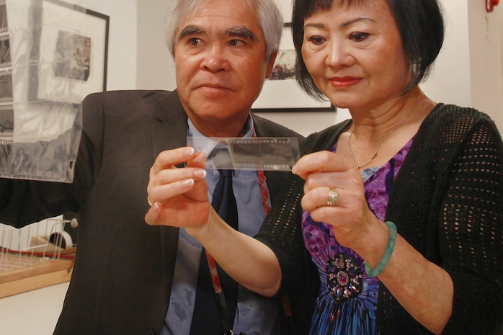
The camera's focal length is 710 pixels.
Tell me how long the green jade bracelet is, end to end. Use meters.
0.070m

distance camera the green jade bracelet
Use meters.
0.861m

